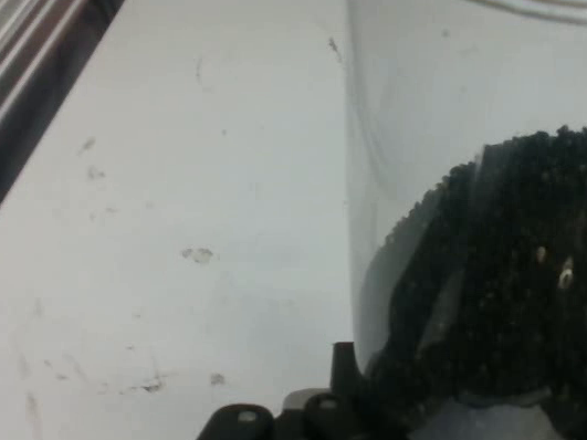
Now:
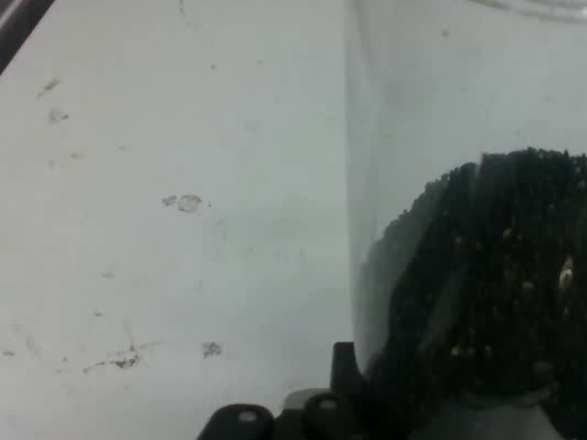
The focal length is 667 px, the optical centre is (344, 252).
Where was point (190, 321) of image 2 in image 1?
[201, 355]
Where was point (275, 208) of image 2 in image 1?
[271, 262]
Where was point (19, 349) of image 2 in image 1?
[69, 375]
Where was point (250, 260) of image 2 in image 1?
[249, 306]
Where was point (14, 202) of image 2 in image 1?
[62, 251]
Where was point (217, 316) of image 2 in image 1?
[222, 352]
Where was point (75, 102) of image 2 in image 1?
[109, 161]
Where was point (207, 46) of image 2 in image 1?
[219, 113]
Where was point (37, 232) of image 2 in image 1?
[80, 277]
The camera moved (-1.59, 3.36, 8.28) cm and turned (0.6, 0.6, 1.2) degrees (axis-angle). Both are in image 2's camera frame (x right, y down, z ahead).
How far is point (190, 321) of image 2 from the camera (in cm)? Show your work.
In image 1: (201, 355)
Lens distortion: small
Corrected for the turn = (201, 355) rotated by (-0.6, -0.6, -1.2) degrees = (196, 365)
Shift in y = 365 − 321 = 44 px
Pixels from centre = 365 − 252 = 113 px
Depth = (focal length × move down − pixels from centre × move ahead) ÷ shift = (667 × 3.36 − 113 × 8.28) ÷ 44 = (2241.12 − 935.64) ÷ 44 = 1305.48 ÷ 44 = 29.7 cm
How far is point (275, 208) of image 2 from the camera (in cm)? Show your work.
In image 1: (271, 262)
Lens distortion: small
Corrected for the turn = (271, 262) rotated by (-0.6, -0.6, -1.2) degrees = (264, 271)
Shift in y = 271 − 208 = 63 px
Pixels from centre = 271 − 252 = 19 px
Depth = (focal length × move down − pixels from centre × move ahead) ÷ shift = (667 × 3.36 − 19 × 8.28) ÷ 63 = (2241.12 − 157.32) ÷ 63 = 2083.8 ÷ 63 = 33.1 cm
